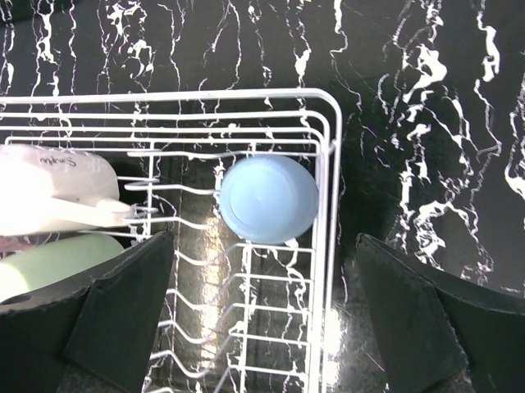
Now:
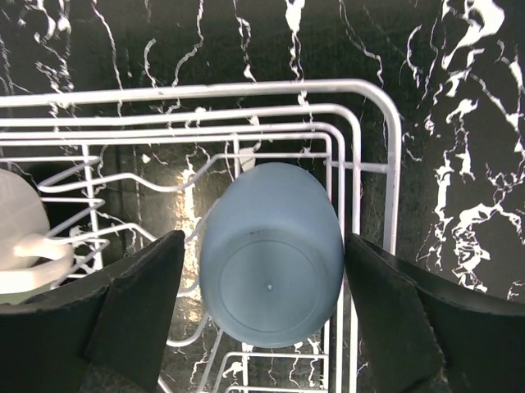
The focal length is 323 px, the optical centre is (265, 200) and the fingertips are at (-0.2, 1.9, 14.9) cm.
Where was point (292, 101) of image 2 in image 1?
[296, 122]
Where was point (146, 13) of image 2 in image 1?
[203, 61]
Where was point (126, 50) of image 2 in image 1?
[187, 84]
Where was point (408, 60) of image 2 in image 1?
[379, 96]
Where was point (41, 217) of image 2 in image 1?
[115, 189]
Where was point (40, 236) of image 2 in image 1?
[114, 199]
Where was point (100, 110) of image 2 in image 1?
[164, 124]
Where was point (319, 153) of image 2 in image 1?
[311, 153]
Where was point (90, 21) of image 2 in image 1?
[167, 66]
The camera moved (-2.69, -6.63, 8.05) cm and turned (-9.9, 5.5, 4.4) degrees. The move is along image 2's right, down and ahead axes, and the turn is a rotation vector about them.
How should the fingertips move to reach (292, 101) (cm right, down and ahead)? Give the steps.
Match in image 1: (296, 122)
Lens distortion: small
Without the rotation = (296, 122) rotated by (9.9, -5.5, -4.4) degrees = (257, 59)
Shift in y = 59 - 101 = -42 px
Pixels from centre = 59 - 200 = -141 px
Depth = (focal length * move down - pixels from centre * move ahead) / shift = (323 * (-6.63) - (-141) * 8.05) / (-42) = (-2141.49 - (-1135.05)) / (-42) = -1006.44 / (-42) = 24.0 cm
Right of the camera = (x - centre x) * depth / focal length = (292 - 265) * 24.0 / 323 = 2.0 cm
Down from the camera = (y - centre y) * depth / focal length = (101 - 200) * 24.0 / 323 = -7.4 cm
Offset = (right, down, depth) - fingertips = (2.0, -7.4, 24.0) - (-0.2, 1.9, 14.9) = (2.2, -9.3, 9.1) cm
Between the fingers? no
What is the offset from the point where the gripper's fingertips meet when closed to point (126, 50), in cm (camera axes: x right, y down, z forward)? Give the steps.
Match in image 1: (187, 84)
Lens distortion: small
Without the rotation = (187, 84) rotated by (9.9, -5.5, -4.4) degrees = (133, 20)
Shift in y = 20 - 50 = -30 px
Pixels from centre = 20 - 200 = -180 px
Depth = (focal length * move down - pixels from centre * move ahead) / shift = (323 * (-6.63) - (-180) * 8.05) / (-30) = (-2141.49 - (-1449)) / (-30) = -692.49 / (-30) = 23.1 cm
Right of the camera ~ -10.0 cm
Down from the camera ~ -10.8 cm
Offset = (right, down, depth) - fingertips = (-10.0, -10.8, 23.1) - (-0.2, 1.9, 14.9) = (-9.8, -12.7, 8.2) cm
Between the fingers? no
